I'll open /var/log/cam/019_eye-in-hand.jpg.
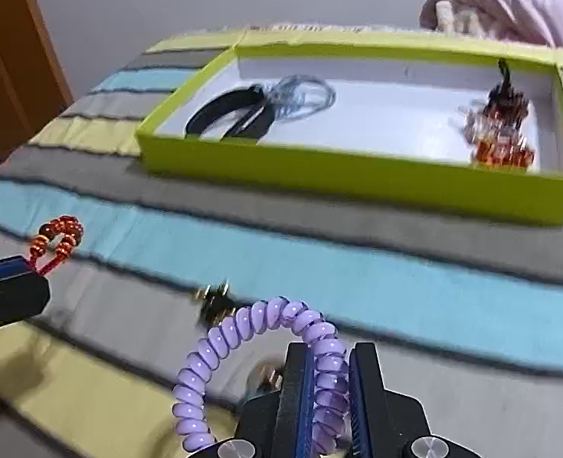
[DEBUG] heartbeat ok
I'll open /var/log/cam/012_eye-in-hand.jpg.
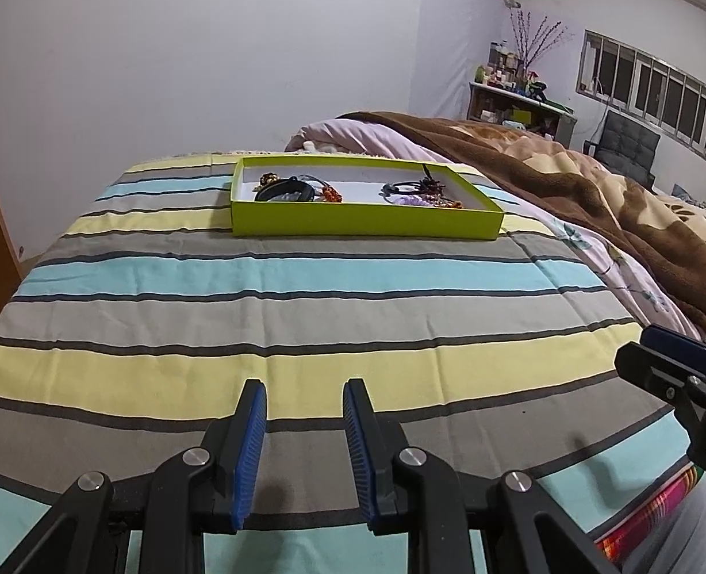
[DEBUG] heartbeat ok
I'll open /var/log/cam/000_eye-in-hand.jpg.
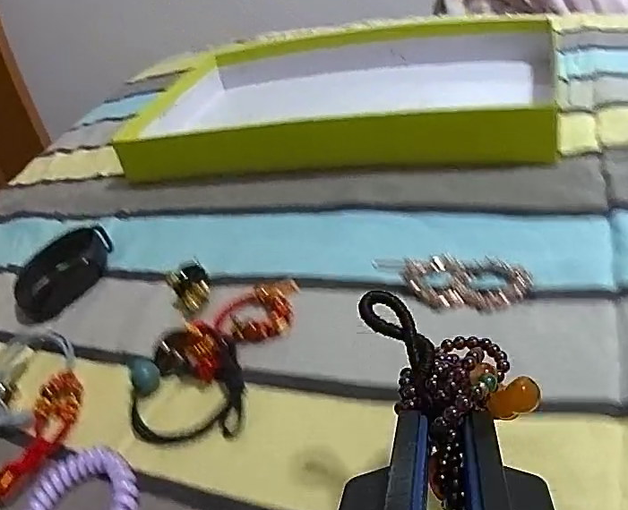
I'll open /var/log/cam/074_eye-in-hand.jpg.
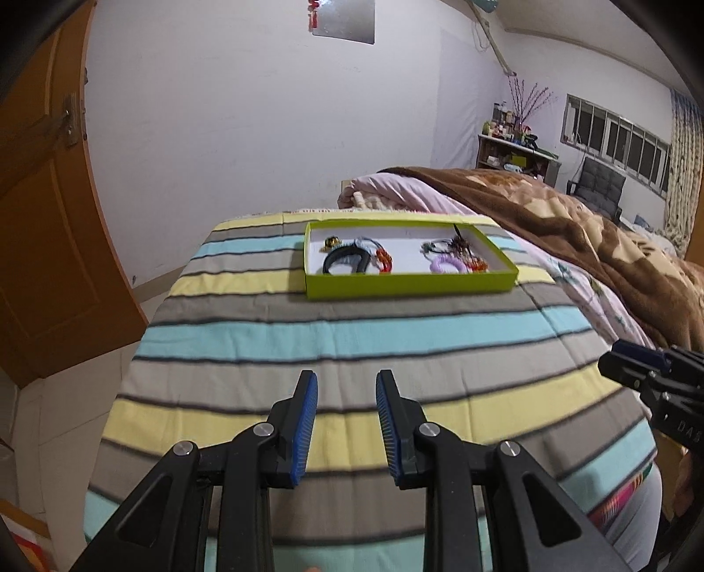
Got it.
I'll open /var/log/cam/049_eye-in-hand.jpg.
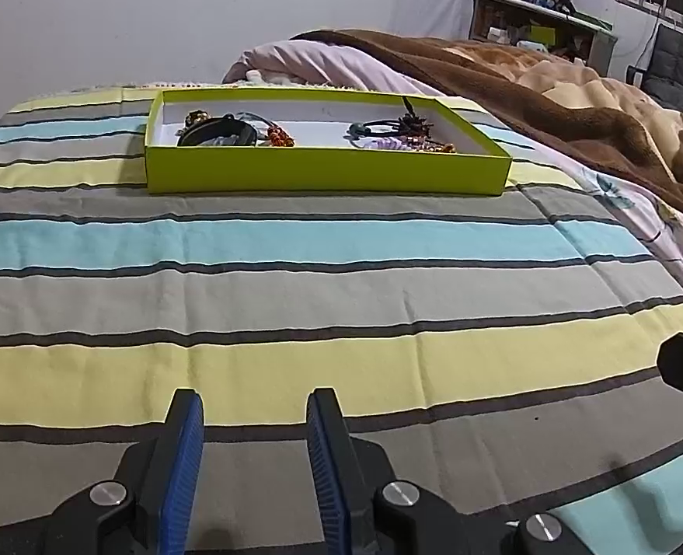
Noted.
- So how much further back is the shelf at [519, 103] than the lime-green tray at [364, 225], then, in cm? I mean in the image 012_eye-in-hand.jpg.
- Looks like 182.3 cm.
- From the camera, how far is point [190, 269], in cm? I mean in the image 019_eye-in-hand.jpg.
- Point [190, 269] sits about 25.2 cm away.
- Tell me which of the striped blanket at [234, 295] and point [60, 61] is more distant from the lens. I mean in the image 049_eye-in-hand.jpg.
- It would be point [60, 61].
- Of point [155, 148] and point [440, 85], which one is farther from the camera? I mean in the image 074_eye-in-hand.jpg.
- Point [440, 85] is further.
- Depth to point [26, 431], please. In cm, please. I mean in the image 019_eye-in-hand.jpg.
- 19.1 cm.
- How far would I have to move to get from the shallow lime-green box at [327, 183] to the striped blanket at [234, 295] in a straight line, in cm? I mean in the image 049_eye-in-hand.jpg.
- 13.1 cm
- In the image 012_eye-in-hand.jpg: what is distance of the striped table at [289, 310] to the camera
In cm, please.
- Somewhere near 23.4 cm.
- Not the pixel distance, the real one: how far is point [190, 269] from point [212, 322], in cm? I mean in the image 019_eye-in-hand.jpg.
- 4.3 cm or so.
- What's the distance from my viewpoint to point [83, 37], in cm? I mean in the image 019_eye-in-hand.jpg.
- Maybe 127.1 cm.
